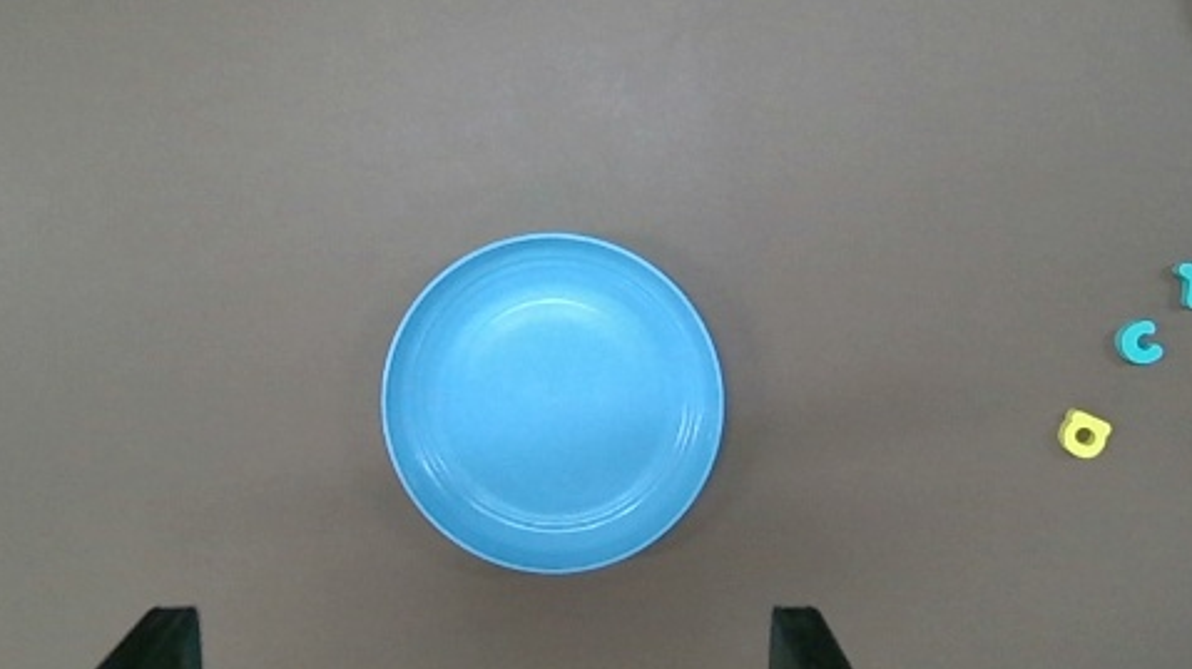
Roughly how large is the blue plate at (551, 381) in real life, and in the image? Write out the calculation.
Actual span ≈ 19.8 cm
Opposite edges: (381, 402), (722, 402)
Span in the image = 722 - 381 = 341 px
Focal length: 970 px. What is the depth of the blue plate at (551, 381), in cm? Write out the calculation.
Distance from the camera = focal length · actual span / span in the image = 970 · 19.8 / 341 = 56.3 cm
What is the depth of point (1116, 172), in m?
0.561
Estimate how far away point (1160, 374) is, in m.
0.562
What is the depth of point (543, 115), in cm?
57.6
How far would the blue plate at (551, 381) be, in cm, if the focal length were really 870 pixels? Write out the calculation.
Distance from the camera = focal length · actual span / span in the image = 870 · 19.8 / 341 = 50.5 cm
